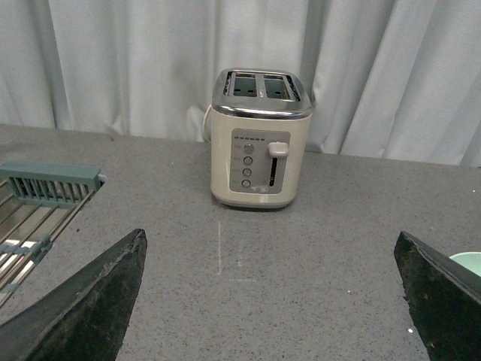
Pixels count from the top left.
Lining up the fingers on the green bowl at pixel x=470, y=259 means moving them 30.1 cm right and 22.1 cm down.
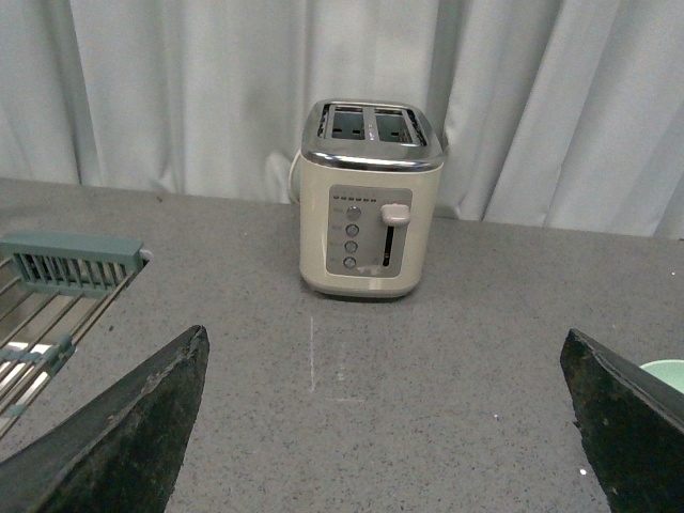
Lining up the fingers on the green bowl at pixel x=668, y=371 means moving them 29.1 cm right and 21.4 cm down.
